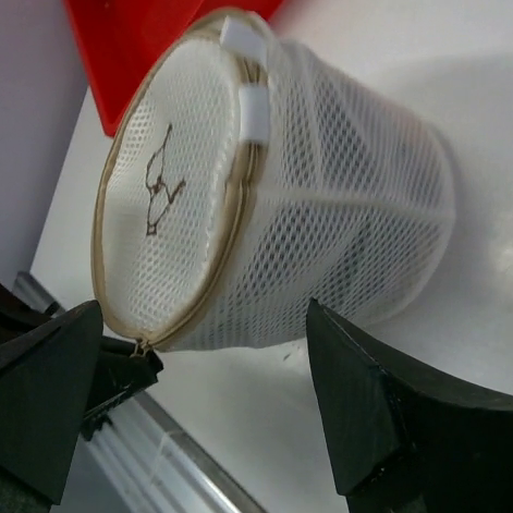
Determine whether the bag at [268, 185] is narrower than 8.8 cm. no
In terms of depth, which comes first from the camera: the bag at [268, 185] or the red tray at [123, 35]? the bag
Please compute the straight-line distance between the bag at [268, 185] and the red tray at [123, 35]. 58.0 cm
